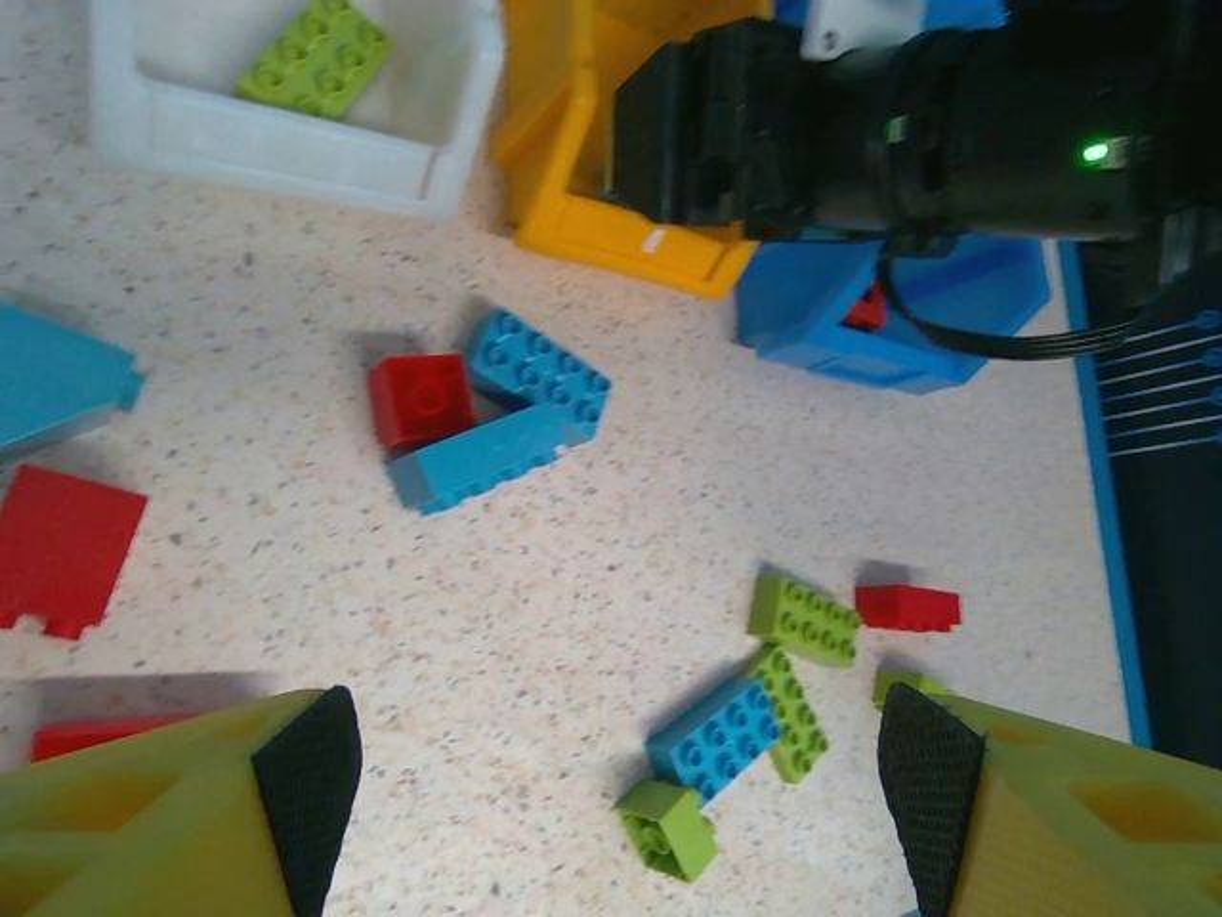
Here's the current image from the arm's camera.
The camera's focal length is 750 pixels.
### From the camera's viewpoint, would 'go right of the red lego at (65, 526)' be a good hint for finding the blue brick at (732, 726)?
yes

### After turning the picture upside down, would the blue brick at (732, 726) end up nearer the bottom edge than the red lego at (65, 526)?
no

### If the red lego at (65, 526) were knocked straight sideways toward the closer of the photo's left and right edges, which edge would it head for, left or right?
left

### If the arm picks up objects in order from the left of the image to the right, which does it grab first, the blue brick at (732, 726) or the lime green lego at (325, 62)?
the lime green lego

